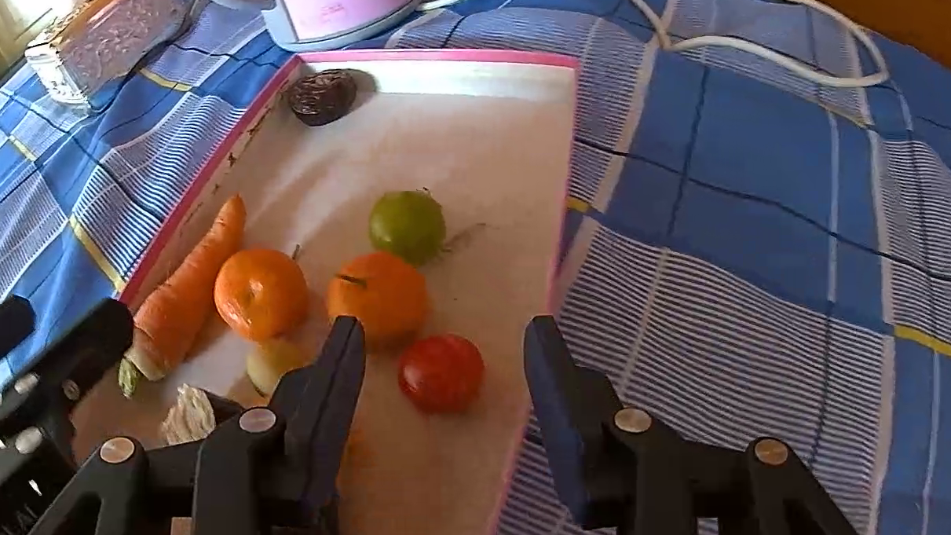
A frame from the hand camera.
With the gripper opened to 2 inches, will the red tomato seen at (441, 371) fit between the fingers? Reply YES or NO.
YES
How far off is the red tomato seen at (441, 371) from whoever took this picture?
Looks like 16.1 centimeters.
